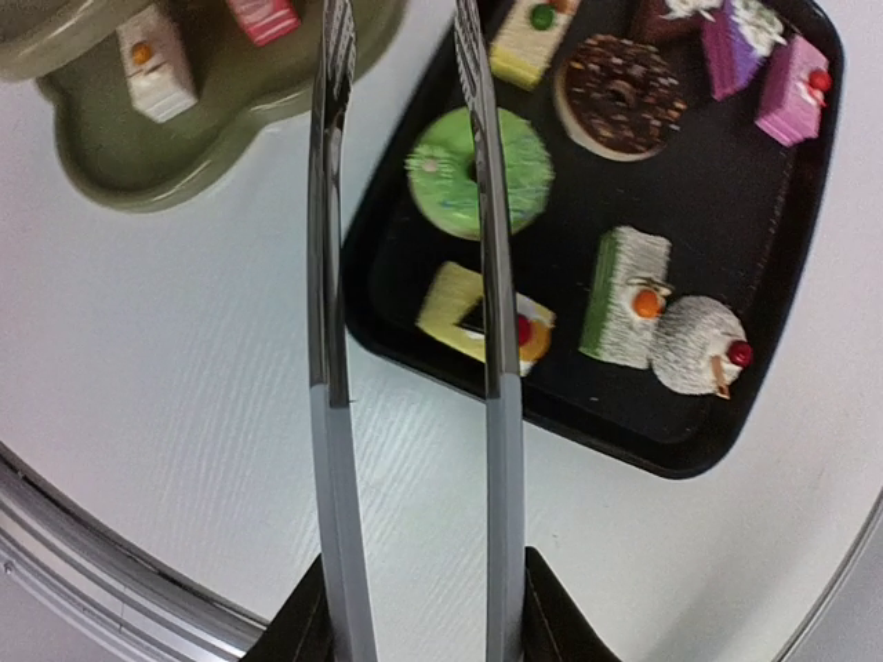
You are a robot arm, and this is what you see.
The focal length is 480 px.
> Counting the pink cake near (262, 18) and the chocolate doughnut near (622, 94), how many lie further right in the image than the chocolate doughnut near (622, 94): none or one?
none
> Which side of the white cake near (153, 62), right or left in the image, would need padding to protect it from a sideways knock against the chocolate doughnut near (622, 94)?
right
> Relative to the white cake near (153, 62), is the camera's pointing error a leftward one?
no
